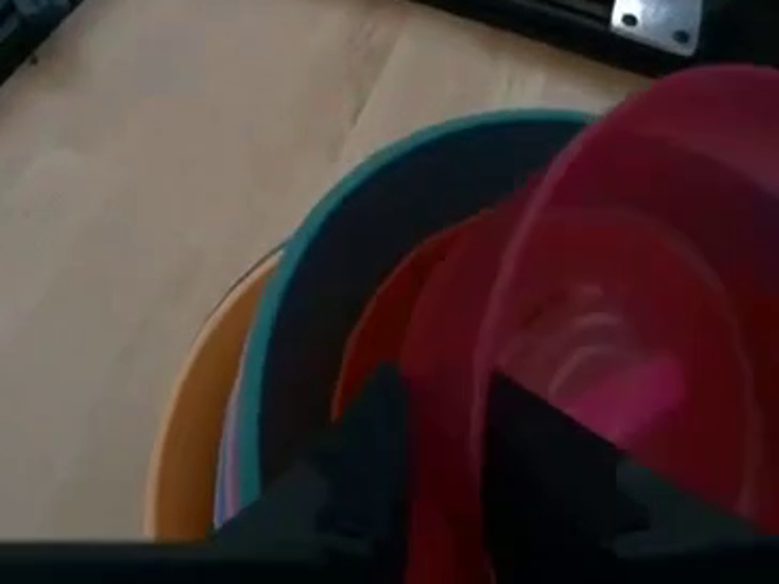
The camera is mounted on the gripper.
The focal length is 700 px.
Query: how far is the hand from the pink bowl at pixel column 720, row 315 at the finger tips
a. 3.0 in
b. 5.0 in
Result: a
